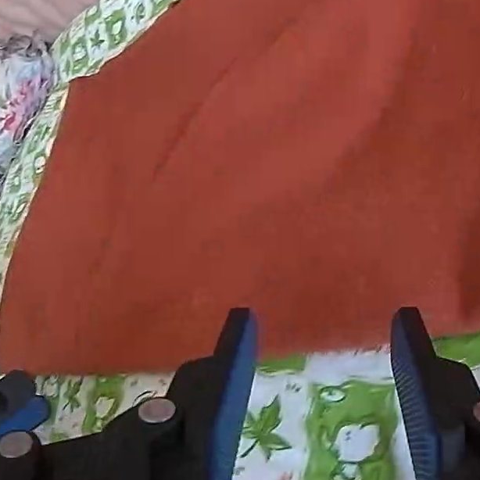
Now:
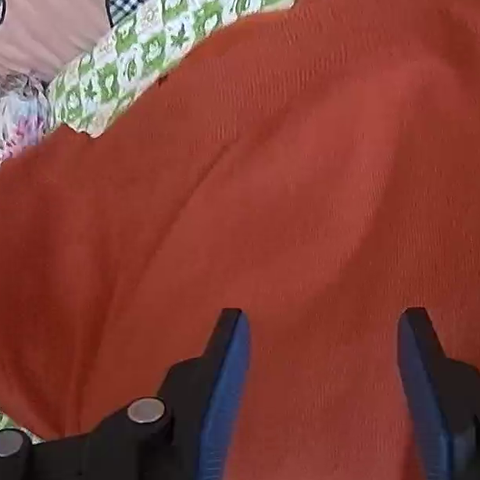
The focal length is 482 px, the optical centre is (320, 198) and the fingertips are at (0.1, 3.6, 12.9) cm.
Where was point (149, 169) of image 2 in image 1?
[157, 95]
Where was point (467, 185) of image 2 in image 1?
out of view
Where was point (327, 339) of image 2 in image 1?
[352, 200]
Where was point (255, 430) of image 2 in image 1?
[284, 294]
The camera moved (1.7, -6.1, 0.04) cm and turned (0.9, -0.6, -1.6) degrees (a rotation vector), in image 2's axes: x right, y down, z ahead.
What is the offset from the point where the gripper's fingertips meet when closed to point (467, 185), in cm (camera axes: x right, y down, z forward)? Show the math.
In image 1: out of view, so can't triangulate
Depth ≈ 19.2 cm
Right of the camera = (x − centre x) × depth ÷ focal length = (467 − 320) × 19.2 ÷ 482 = 5.9 cm
Down from the camera = (y − centre y) × depth ÷ focal length = (185 − 198) × 19.2 ÷ 482 = -0.5 cm
From the fingertips = (right, down, depth) − fingertips = (5.9, -0.5, 19.2) − (0.1, 3.6, 12.9) = (5.8, -4.1, 6.3) cm
Between the fingers? no
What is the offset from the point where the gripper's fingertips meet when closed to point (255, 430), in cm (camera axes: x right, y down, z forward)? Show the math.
In image 1: (284, 294)
Lens distortion: too large to triangulate
Depth ≈ 18.8 cm
Right of the camera ≈ -2.8 cm
Down from the camera ≈ 9.9 cm
From the fingertips = (right, down, depth) − fingertips = (-2.8, 9.9, 18.8) − (0.1, 3.6, 12.9) = (-2.9, 6.3, 5.9) cm
Between the fingers? no
